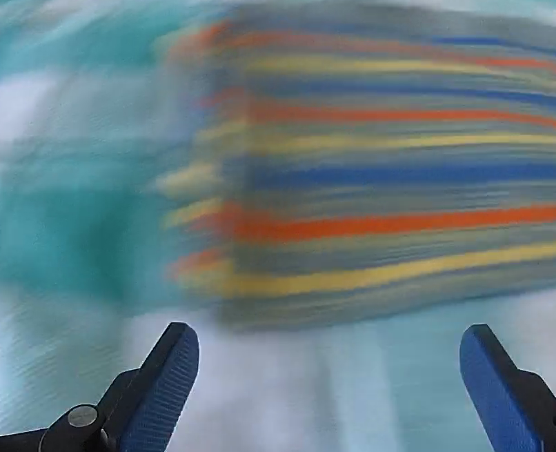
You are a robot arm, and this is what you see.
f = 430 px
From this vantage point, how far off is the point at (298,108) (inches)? About 10.0 in.
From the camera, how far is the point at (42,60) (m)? Roughly 0.287 m.
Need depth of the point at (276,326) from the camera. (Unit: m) The point at (276,326) sits about 0.179 m away.
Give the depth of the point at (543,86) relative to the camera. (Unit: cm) Close to 28.0 cm.
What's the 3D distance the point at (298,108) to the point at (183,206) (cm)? About 9.6 cm.
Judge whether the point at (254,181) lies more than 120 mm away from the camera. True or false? true
